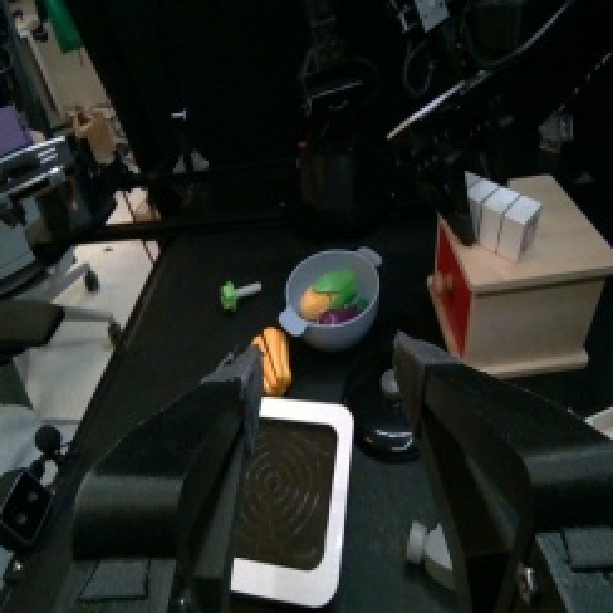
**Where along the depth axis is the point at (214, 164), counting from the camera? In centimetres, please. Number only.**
84.8

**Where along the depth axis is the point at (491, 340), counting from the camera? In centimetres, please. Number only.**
43.6

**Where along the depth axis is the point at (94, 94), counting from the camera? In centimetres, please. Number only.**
262.3

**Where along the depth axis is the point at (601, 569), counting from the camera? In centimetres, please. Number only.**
6.6

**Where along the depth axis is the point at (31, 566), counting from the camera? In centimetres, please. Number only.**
37.7

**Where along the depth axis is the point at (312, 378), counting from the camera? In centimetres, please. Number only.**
48.3

